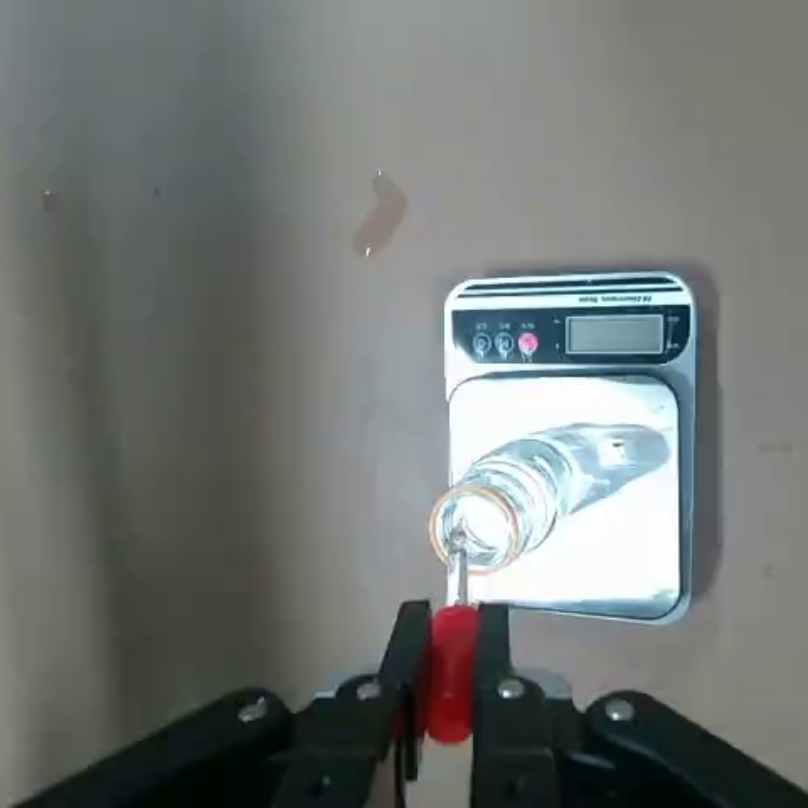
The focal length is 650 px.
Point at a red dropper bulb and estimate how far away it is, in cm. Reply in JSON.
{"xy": [453, 674], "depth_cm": 13.4}
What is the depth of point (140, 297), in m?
0.501
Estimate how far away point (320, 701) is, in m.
0.106
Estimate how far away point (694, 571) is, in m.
0.394
